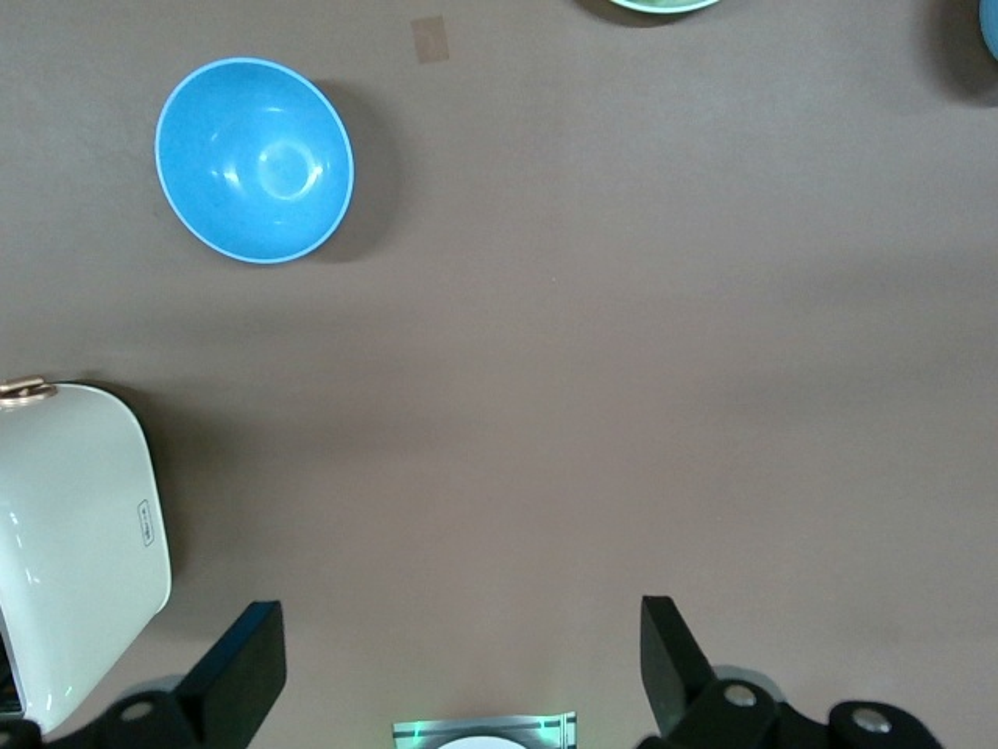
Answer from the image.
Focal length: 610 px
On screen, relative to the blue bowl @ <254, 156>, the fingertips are lower.
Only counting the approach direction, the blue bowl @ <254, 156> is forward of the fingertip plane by 31.4 cm.
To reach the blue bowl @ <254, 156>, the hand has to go left.
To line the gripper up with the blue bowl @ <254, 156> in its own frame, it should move 18.0 cm to the left and 20.7 cm up.
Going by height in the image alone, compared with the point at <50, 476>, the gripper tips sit lower.
